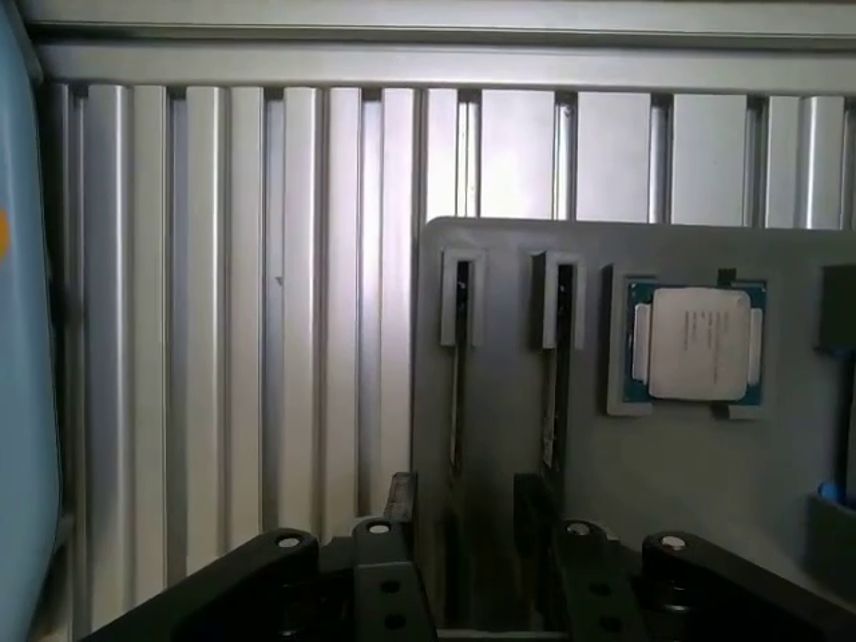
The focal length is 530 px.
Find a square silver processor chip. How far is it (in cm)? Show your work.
Location: (700, 324)
Edge pixels: (697, 399), (702, 288)
Apparent span = √((702 - 697)² + (399 - 288)²) = 111 px
Actual span ≈ 4.2 cm
Depth = focal length · actual span / apparent span = 530 · 4.2 / 111 = 20.1 cm
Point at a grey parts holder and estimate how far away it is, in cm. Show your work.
Location: (522, 333)
Edge pixels: (414, 421), (836, 434)
Apparent span = √((836 - 414)² + (434 - 421)²) = 422 px
Actual span ≈ 17.1 cm
Depth = focal length · actual span / apparent span = 530 · 17.1 / 422 = 21.5 cm
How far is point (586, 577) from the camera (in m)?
0.086
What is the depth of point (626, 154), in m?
0.215
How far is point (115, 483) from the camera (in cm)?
21.9
